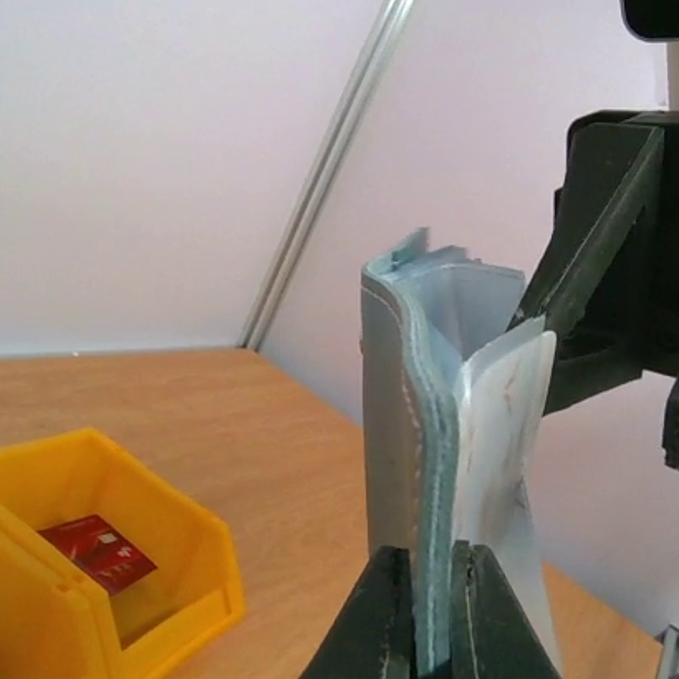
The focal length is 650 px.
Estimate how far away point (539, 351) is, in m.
0.12
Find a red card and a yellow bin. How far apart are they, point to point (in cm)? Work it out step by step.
Red card: at (88, 540), depth ~ 45.3 cm
Yellow bin: at (32, 486), depth ~ 43.8 cm
Difference across the image ~ 5.2 cm
Depth difference = 45.3 - 43.8 = 1.5 cm
Total distance = sqrt(difference across the image**2 + depth difference**2) = sqrt(5.2**2 + 1.5**2) = 5.4 cm
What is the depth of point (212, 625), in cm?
43.7
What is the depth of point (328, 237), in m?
0.99
